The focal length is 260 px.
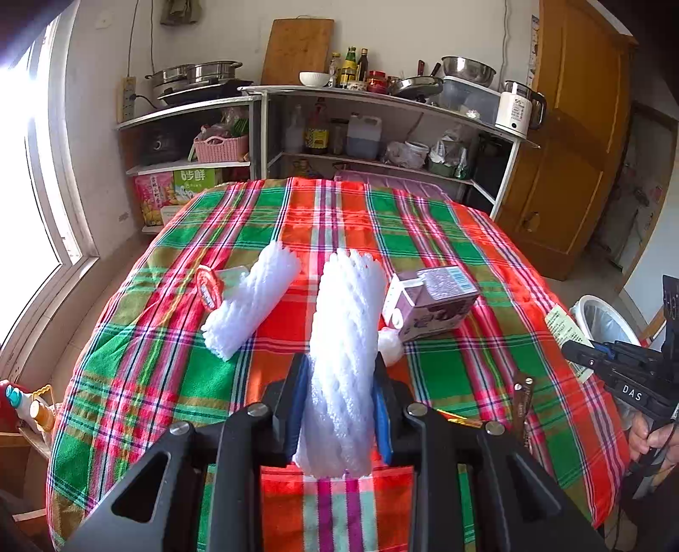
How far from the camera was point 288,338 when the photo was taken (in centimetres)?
20.9

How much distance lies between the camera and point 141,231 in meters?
1.096

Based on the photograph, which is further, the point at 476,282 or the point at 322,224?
the point at 322,224

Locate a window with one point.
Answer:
(25, 204)

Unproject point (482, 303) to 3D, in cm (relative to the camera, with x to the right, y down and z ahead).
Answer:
(16.8, 1.3, 26.5)

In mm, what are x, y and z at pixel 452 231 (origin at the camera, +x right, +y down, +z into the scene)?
(188, -98, 386)

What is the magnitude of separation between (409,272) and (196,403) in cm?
19.0

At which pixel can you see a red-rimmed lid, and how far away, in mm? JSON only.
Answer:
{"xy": [209, 287], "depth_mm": 197}

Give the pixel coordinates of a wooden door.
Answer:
(572, 139)

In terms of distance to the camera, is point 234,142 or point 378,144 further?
point 378,144

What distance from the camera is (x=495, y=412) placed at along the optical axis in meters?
0.168

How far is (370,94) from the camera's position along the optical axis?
69.5 centimetres

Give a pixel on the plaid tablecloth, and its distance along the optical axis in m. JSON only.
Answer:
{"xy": [446, 237], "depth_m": 0.370}

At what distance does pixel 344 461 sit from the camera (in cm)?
8.1

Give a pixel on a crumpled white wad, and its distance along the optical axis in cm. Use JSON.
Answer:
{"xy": [390, 347], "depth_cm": 18.7}

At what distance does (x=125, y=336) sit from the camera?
178 millimetres

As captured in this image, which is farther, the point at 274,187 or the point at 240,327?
the point at 274,187

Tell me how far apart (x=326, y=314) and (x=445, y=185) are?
1.435m

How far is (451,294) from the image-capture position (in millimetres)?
190

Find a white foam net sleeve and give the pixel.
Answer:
(345, 340)

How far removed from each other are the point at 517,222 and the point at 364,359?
1.432 meters

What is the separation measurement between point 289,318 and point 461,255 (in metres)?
0.257

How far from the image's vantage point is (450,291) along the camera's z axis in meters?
0.193
